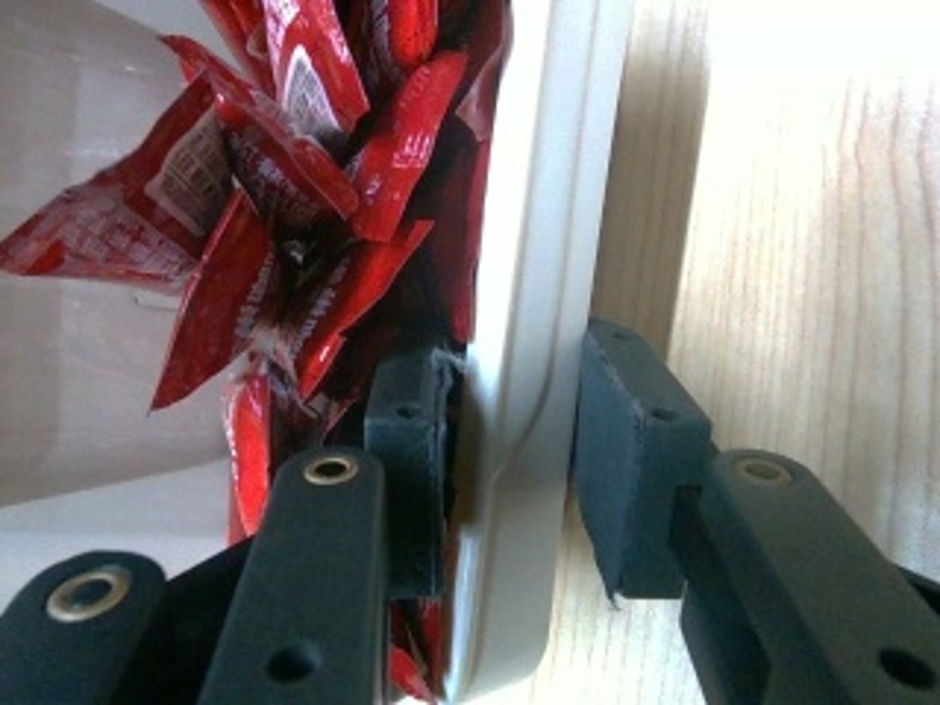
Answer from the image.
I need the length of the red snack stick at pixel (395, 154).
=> 2.9 centimeters.
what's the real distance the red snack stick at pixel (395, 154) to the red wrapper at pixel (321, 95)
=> 1.7 centimeters.
